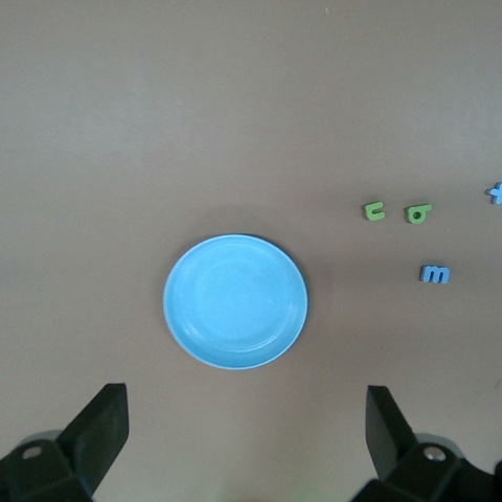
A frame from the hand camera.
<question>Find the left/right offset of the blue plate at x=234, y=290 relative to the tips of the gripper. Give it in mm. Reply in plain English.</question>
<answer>Centering the tool tip on the blue plate at x=234, y=290 calls for a sideways translation of 44 mm to the left.</answer>
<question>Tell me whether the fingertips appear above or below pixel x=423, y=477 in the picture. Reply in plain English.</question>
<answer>In the picture, the fingertips are above pixel x=423, y=477.</answer>
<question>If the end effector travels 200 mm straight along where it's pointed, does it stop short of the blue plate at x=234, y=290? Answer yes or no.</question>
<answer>Yes</answer>
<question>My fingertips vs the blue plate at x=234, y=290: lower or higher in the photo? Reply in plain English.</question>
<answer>In the photo, the fingertips appear lower than the blue plate at x=234, y=290.</answer>
